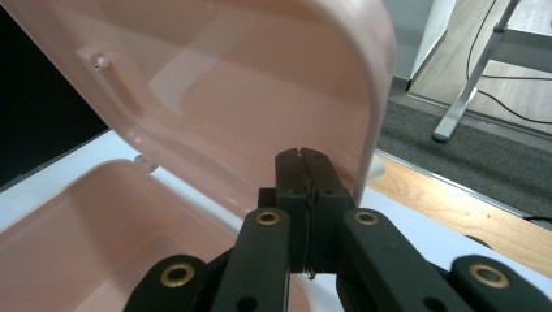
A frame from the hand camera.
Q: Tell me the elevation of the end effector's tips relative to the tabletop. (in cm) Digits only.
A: 21.5
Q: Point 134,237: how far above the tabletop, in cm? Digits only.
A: 2.3
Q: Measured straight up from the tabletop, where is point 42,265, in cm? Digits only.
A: 7.7
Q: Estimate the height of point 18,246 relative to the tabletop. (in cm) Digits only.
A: 10.8
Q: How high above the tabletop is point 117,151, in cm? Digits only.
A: 0.0
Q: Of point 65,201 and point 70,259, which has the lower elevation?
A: point 70,259
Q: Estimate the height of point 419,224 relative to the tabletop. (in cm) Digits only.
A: 0.0
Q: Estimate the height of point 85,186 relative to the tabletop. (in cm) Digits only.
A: 11.9
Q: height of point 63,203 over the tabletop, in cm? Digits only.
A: 11.6
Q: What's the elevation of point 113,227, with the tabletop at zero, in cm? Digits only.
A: 5.9
